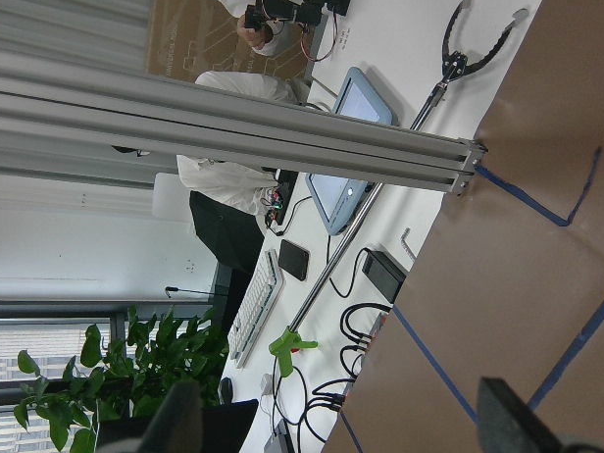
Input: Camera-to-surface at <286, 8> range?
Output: 104.6 centimetres
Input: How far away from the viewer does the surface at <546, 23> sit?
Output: 48.7 centimetres
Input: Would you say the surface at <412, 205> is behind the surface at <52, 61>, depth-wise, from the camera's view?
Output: yep
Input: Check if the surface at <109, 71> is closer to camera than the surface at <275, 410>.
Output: yep
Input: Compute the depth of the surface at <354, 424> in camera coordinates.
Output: 75.8 centimetres
